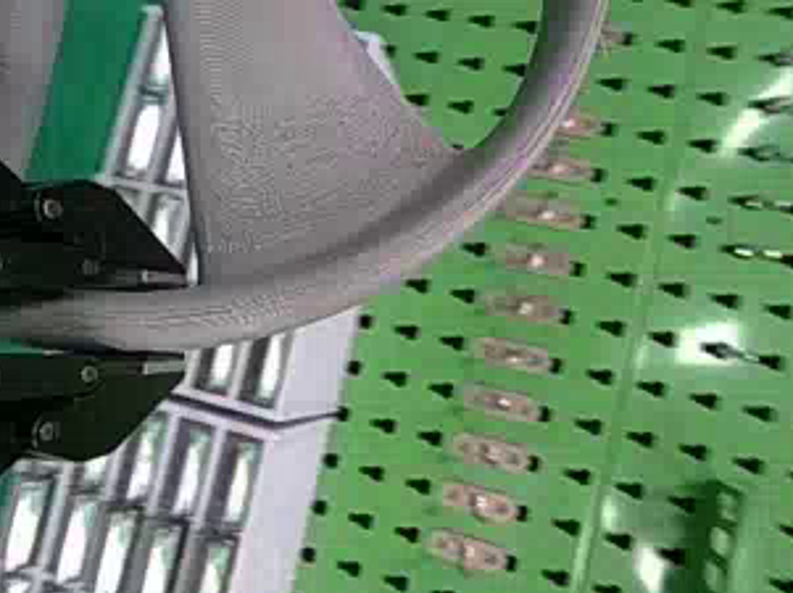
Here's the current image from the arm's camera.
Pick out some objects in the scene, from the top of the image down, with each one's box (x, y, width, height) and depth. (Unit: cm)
- small metal plate: [598, 24, 34, 31], 59.3 cm
- small metal plate: [559, 111, 42, 29], 58.9 cm
- small metal plate: [530, 153, 63, 31], 58.9 cm
- small metal plate: [501, 195, 87, 37], 58.8 cm
- small metal plate: [501, 245, 73, 32], 58.2 cm
- small metal plate: [487, 293, 77, 31], 57.7 cm
- small metal plate: [474, 337, 79, 37], 57.8 cm
- small metal plate: [464, 385, 79, 37], 57.0 cm
- small metal plate: [451, 432, 81, 42], 57.1 cm
- small metal plate: [443, 482, 76, 42], 56.1 cm
- small metal plate: [427, 530, 81, 42], 56.0 cm

